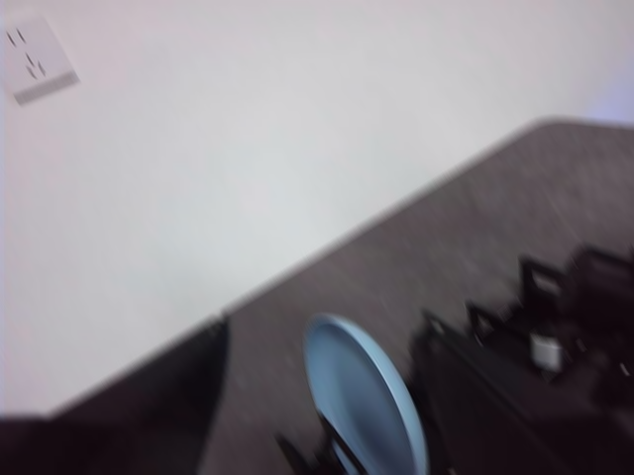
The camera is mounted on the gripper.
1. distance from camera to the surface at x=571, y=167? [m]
around 0.890 meters
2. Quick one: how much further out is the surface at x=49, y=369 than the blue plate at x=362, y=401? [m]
around 0.261 meters
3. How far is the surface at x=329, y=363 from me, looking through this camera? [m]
around 0.525 meters
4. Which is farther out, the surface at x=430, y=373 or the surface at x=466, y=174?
the surface at x=466, y=174
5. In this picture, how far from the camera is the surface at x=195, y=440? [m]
around 0.107 meters
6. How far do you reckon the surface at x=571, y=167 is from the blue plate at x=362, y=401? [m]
around 0.675 meters
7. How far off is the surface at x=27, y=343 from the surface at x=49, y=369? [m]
around 0.059 meters
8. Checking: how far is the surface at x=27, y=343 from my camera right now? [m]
around 0.726 meters
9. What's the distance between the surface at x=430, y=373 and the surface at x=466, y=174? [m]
around 0.951 meters
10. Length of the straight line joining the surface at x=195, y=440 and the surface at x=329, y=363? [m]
around 0.431 meters
